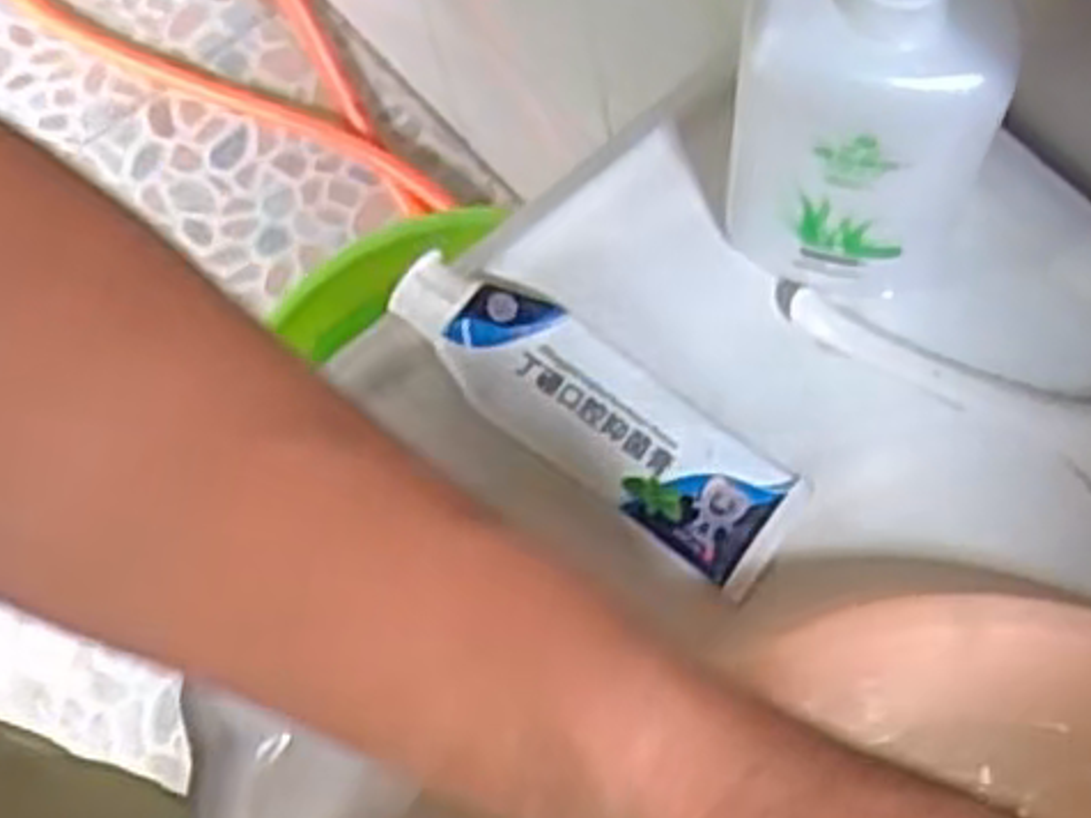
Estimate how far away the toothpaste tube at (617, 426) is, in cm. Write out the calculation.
Edge pixels: (403, 276), (774, 549)
Actual size: about 17.8 cm
Size in the image = sqrt((774 - 403)^2 + (549 - 276)^2) = 461 px
Focal length: about 1460 px
Distance from the camera = focal length * actual size / size in the image = 1460 * 17.8 / 461 = 56.4 cm
